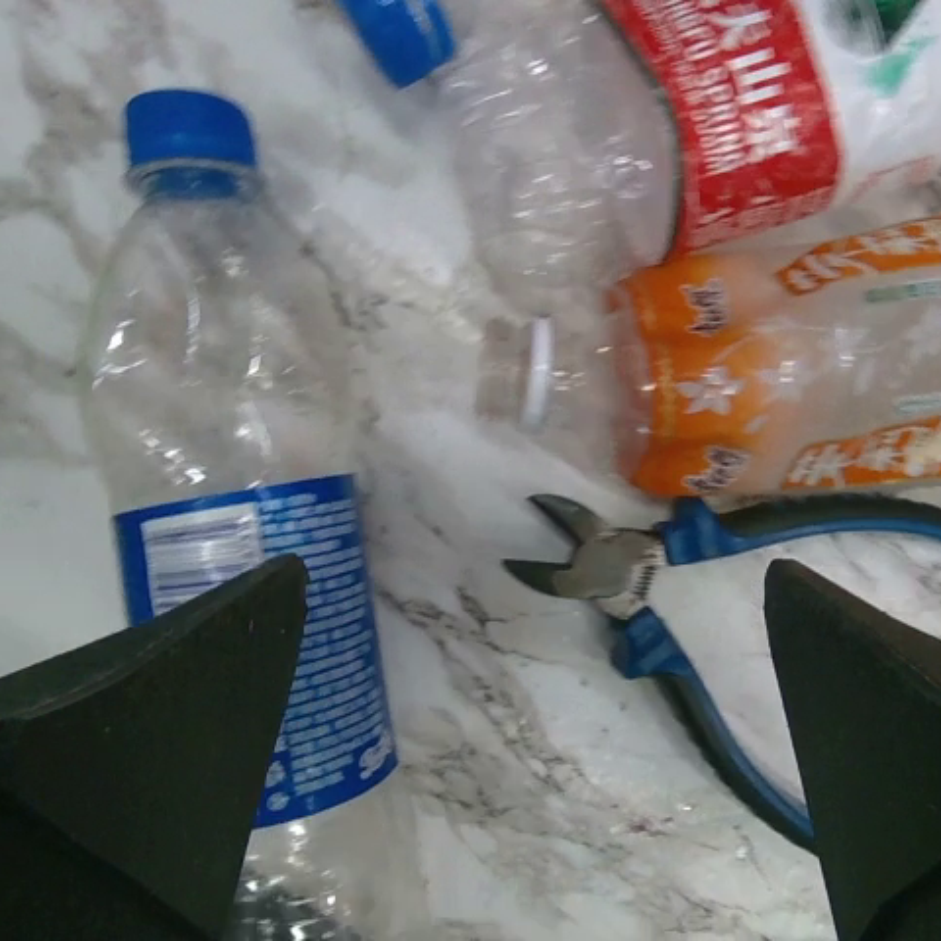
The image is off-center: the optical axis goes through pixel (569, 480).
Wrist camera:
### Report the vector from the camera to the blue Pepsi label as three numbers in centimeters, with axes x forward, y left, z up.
(16.9, 8.6, -1.5)

